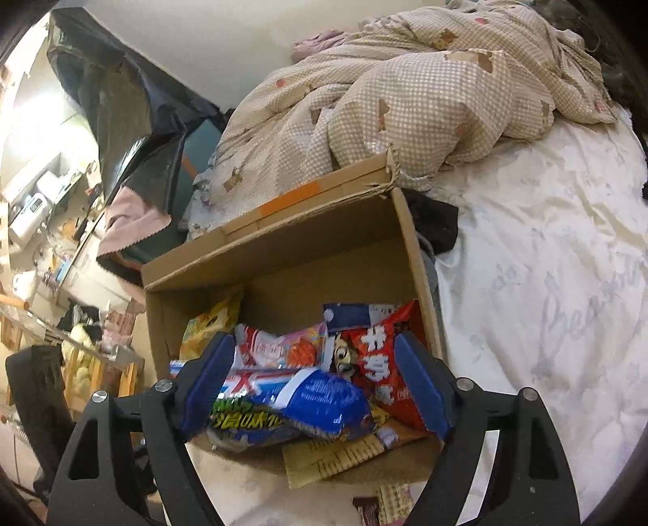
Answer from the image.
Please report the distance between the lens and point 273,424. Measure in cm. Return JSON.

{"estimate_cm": 14.5}

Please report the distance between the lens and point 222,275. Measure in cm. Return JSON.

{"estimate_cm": 24.8}

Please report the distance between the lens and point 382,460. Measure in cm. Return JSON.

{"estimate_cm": 13.6}

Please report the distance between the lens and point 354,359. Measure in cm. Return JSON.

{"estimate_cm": 18.3}

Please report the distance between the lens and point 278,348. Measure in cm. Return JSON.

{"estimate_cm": 21.5}

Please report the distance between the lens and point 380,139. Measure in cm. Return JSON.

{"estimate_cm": 29.9}

